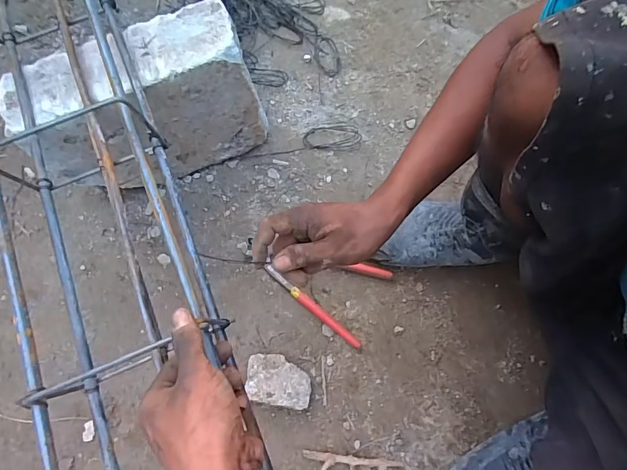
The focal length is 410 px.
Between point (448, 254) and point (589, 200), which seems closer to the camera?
point (589, 200)

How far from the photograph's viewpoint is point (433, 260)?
1.871 ft

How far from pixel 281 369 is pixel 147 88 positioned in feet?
1.27

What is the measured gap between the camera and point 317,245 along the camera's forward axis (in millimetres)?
369

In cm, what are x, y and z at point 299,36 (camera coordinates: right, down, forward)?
(-2.5, -35.7, 73.0)

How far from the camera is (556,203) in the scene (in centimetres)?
24.9

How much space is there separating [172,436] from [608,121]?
0.916 ft

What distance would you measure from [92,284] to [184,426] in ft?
1.50

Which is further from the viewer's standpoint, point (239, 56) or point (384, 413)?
point (384, 413)

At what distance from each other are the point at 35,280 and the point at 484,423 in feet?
2.21

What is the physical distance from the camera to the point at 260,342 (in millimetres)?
575

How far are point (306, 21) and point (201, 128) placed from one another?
0.33 meters

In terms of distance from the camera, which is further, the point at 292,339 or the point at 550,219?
the point at 292,339

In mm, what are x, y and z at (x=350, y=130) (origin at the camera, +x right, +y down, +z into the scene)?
(62, -173, 674)

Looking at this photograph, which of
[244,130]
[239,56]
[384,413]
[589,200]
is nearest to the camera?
[589,200]

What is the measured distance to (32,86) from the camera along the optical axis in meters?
0.48

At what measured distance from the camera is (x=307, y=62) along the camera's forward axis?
2.368 ft

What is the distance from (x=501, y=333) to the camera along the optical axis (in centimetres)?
58.5

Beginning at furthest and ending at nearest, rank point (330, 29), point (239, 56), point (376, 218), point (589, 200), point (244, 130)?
point (330, 29) > point (244, 130) > point (239, 56) > point (376, 218) > point (589, 200)

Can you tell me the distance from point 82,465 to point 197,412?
16.87 inches

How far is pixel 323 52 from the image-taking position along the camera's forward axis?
2.391 ft

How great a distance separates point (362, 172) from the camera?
0.65 metres

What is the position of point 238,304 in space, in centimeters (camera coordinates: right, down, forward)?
(-10.9, 10.1, 59.1)
